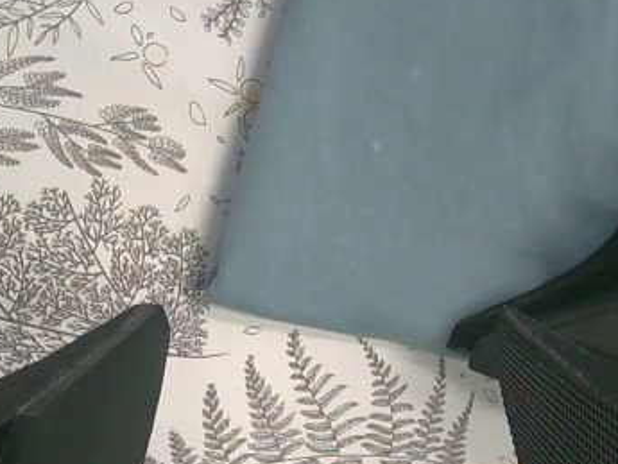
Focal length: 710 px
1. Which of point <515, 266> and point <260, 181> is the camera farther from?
Point <515, 266>.
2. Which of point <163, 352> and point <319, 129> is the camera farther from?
Point <319, 129>.
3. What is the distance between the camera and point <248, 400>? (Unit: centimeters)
Approximately 26.3 cm.
